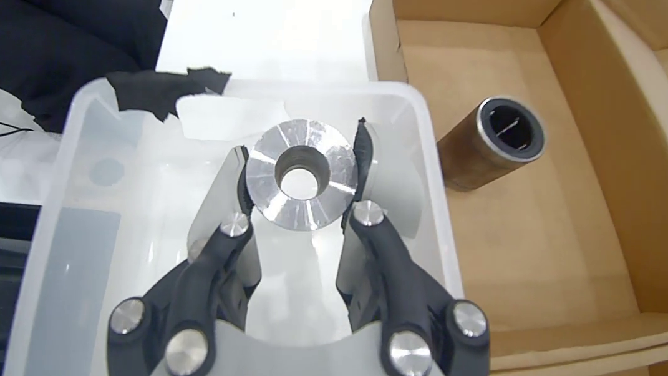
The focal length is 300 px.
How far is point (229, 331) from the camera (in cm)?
6.1
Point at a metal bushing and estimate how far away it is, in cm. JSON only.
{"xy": [337, 165], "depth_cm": 11.1}
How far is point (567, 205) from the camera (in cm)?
24.8
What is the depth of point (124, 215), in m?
0.218
